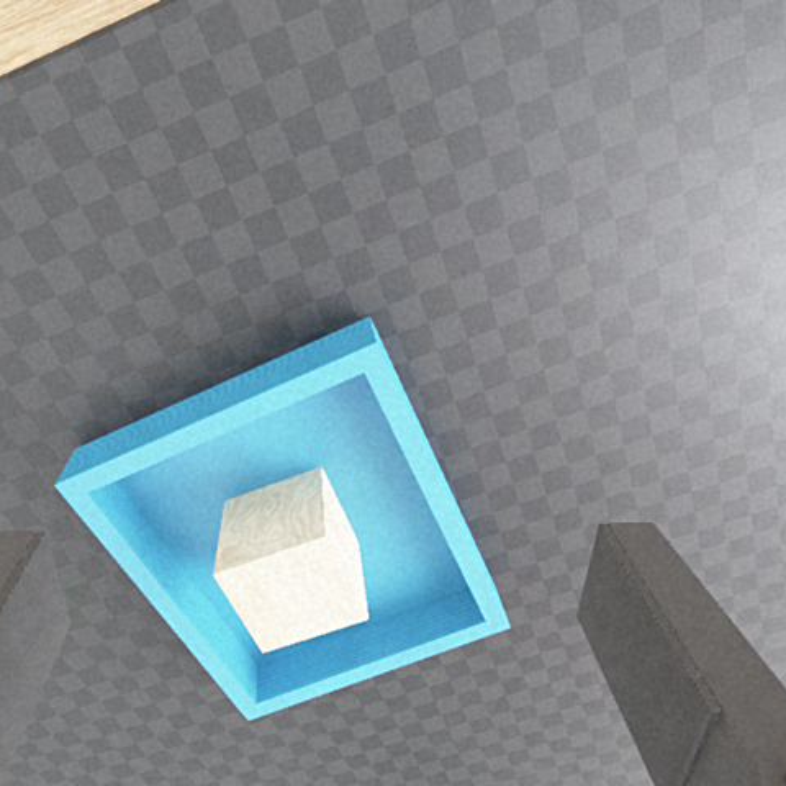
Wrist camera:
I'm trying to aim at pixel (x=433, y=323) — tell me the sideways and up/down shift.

3.6 cm right, 0.6 cm up

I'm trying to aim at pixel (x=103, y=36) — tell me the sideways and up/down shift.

5.6 cm left, 8.7 cm up

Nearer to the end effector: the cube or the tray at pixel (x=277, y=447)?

the cube

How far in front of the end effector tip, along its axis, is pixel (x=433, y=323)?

roughly 10.7 cm

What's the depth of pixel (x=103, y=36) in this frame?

roughly 16.7 cm

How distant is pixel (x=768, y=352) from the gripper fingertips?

roughly 18.9 cm

